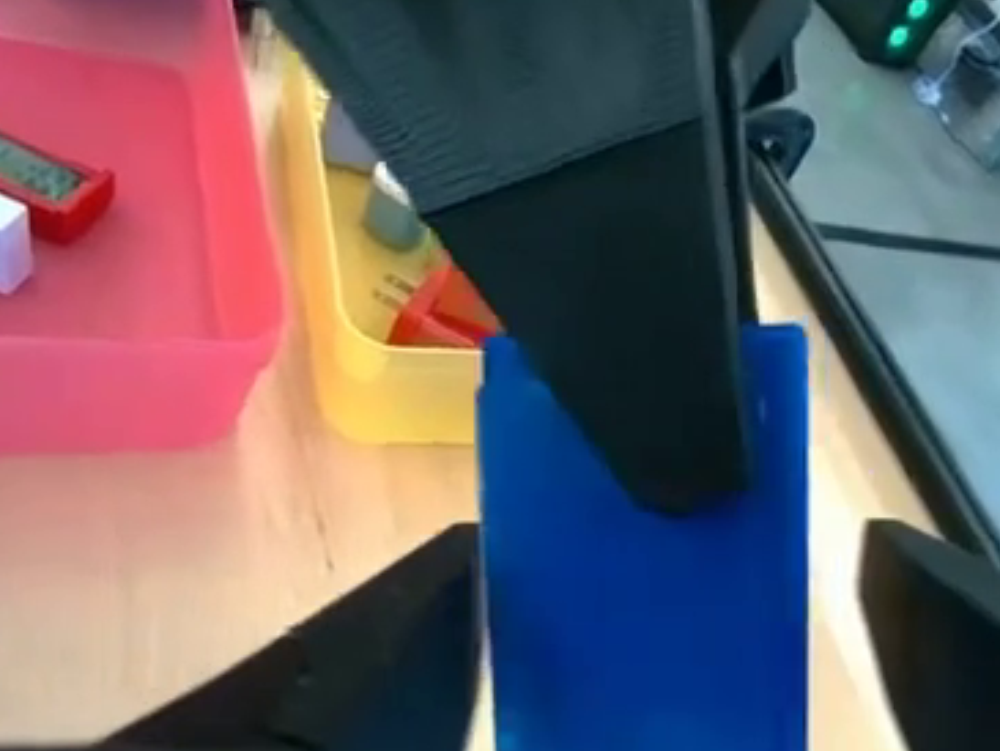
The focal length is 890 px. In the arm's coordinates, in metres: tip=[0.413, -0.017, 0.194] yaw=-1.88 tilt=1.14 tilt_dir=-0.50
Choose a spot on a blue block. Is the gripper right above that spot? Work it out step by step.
Blue block: pixel (647, 661)
Where the gripper would land: (687, 563)
Gap right in the image ~ -0.007 m
Gap up in the image ~ -0.016 m
Image right, in the arm's axes = (cos(yaw), sin(yaw)) = (cos(-1.88), sin(-1.88)) = (-0.304, -0.953)
Image up, in the arm's axes = (-sin(yaw), cos(yaw)) = (0.953, -0.304)
Move = gap right * image right + gap up * image up = -0.007 * (-0.304, -0.953) + (-0.016) * (0.953, -0.304) = (-0.013, 0.012) m
Goal = tip + move = (0.413, -0.017) + (-0.013, 0.012) = (0.400, -0.005) m
Length of the move = sqrt((-0.013)**2 + 0.012**2) = 0.018 m
Lined up (within 0.02 m)? 0.018 < 0.02, so yes
